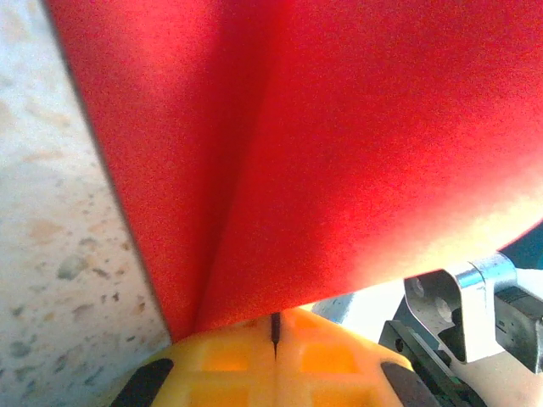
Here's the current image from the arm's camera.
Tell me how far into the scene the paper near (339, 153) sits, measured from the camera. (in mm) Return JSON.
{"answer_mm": 56}

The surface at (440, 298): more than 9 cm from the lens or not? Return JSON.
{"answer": true}

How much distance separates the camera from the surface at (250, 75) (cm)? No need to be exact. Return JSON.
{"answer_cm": 5}

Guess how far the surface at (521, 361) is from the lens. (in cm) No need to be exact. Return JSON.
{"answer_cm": 11}

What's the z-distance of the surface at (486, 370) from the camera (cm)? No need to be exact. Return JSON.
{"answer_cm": 13}

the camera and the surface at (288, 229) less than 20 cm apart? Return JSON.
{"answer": true}

